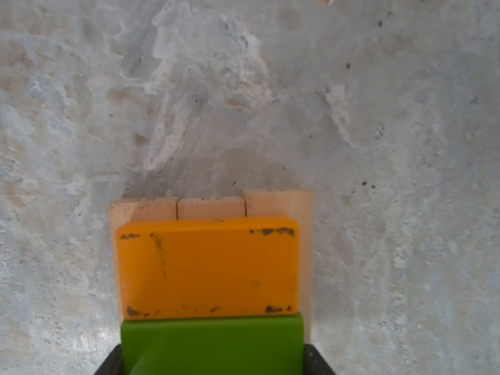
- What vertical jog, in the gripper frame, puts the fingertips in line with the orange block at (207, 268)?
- Up: 34mm
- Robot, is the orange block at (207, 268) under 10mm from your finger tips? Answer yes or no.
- No
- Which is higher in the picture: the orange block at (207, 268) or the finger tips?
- The orange block at (207, 268)
